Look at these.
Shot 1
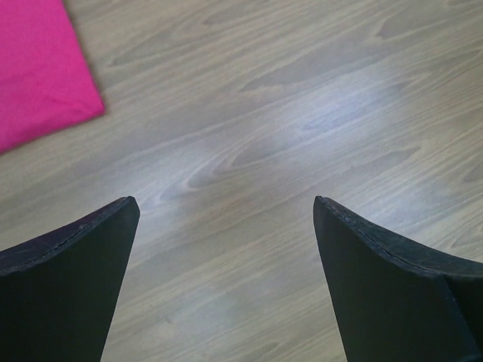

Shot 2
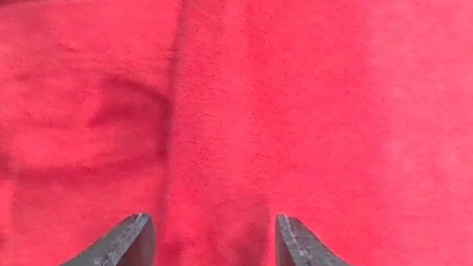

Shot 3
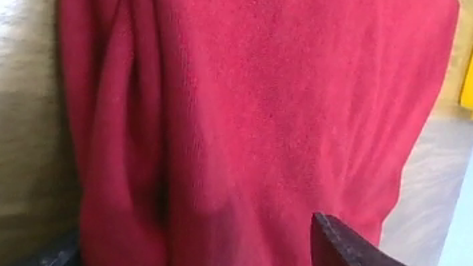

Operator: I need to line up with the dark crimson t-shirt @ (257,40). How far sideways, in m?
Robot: right 0.013
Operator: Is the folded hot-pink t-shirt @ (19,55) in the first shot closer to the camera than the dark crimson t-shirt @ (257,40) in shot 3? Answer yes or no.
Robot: no
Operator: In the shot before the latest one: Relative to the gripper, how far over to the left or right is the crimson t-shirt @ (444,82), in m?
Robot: right 0.088
